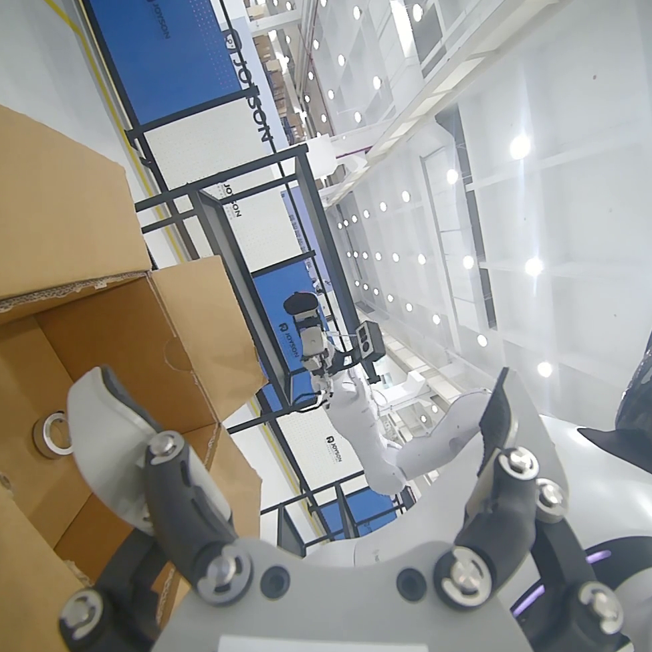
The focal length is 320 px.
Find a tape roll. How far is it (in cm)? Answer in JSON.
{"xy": [43, 441], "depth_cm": 32.3}
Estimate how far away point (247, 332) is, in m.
0.53
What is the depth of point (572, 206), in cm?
410.7
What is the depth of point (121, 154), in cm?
224.5
